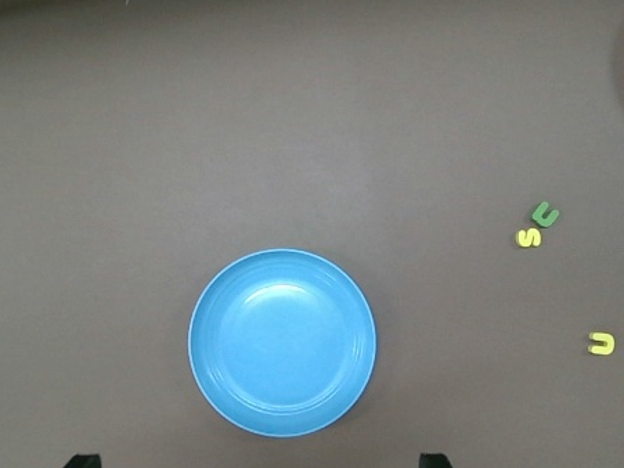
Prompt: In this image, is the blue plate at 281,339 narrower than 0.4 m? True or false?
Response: True.

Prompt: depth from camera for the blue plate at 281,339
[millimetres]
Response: 582 mm.

